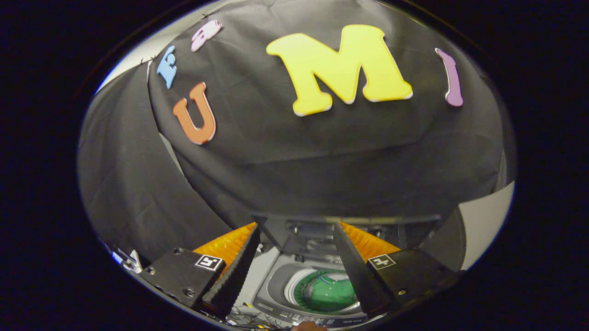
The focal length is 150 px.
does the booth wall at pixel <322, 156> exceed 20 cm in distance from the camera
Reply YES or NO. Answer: YES
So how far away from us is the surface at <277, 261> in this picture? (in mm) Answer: It's about 373 mm away.
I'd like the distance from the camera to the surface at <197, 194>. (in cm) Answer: I'd say 76.4 cm.
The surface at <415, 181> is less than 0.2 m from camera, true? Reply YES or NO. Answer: NO
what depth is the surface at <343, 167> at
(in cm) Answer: The camera is 51.6 cm from the surface at <343, 167>.
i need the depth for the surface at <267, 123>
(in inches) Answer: 19.2 in.
